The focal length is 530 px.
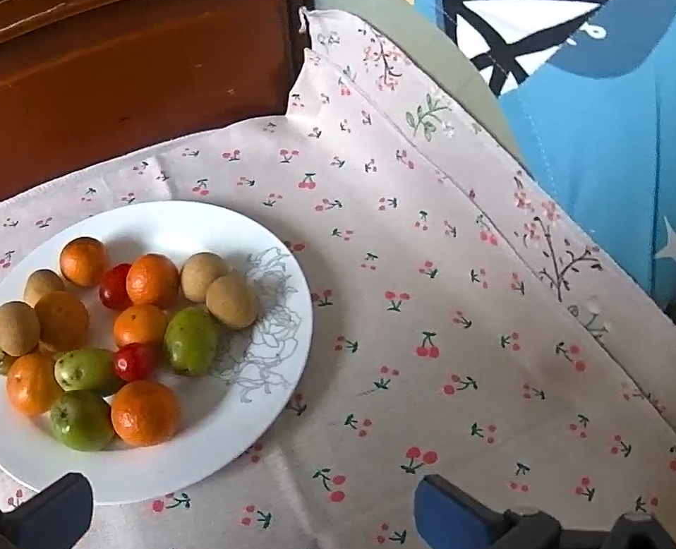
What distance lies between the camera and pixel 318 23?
13.95 inches

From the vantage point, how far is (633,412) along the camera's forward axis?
219 millimetres

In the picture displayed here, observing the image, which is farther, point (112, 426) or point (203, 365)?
point (203, 365)

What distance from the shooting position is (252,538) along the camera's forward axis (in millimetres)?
205

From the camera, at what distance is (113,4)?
30.4 centimetres

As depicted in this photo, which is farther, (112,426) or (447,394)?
(447,394)

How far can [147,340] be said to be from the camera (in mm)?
252

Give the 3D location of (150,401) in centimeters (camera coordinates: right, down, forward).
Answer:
(-8.3, 5.5, 21.8)

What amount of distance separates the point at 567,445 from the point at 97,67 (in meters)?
0.381

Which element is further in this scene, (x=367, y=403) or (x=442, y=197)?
(x=442, y=197)

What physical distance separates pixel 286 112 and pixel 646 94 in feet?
1.058

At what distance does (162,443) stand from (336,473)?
0.273 ft

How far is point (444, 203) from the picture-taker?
0.997ft

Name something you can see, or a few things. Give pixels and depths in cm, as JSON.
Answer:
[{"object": "brown wooden cabinet", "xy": [34, 87], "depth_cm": 31.6}, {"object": "blue cushion", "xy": [605, 72], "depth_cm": 17.5}, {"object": "white plate", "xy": [260, 418], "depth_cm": 23.4}]

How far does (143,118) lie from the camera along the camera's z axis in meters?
0.381

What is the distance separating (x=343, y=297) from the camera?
30.2cm

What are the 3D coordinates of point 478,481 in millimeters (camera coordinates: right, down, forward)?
(67, 92, 222)

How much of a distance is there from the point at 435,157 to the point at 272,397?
0.541ft
